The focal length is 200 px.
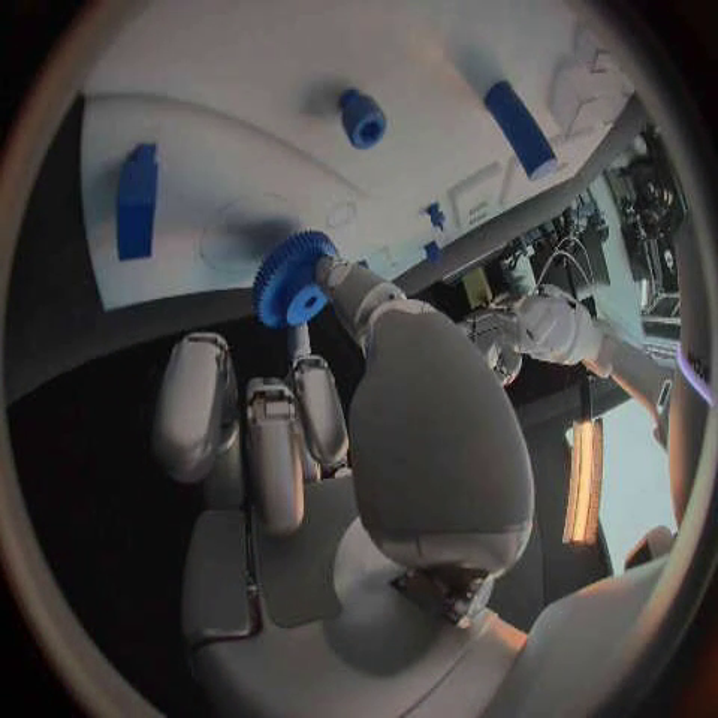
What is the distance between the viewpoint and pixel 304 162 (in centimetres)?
7.7

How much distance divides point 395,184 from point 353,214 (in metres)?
0.04

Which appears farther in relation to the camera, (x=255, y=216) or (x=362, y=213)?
(x=362, y=213)

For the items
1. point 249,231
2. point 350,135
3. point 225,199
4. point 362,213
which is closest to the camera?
point 350,135

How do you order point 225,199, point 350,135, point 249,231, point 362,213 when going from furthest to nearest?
point 362,213 → point 249,231 → point 225,199 → point 350,135

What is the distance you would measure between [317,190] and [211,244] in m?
0.07

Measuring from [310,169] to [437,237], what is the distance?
0.743 ft

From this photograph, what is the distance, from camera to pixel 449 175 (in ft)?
0.41

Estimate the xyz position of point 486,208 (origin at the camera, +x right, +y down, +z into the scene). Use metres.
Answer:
(0.166, -0.150, 0.193)

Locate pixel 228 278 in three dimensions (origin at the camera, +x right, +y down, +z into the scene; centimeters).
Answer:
(-9.6, -4.9, 13.2)

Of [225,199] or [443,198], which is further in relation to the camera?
[443,198]

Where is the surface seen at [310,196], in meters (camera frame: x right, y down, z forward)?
(-0.025, -0.076, 0.102)

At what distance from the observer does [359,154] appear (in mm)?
79

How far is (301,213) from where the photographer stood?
11.2cm

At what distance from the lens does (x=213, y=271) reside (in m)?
0.11

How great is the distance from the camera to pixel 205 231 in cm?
8.1

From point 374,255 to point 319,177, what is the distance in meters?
0.14

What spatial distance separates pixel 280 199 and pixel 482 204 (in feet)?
0.70

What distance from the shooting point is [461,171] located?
0.399 feet

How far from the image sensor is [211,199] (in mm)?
68

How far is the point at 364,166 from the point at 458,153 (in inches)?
2.96

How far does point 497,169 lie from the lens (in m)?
0.12
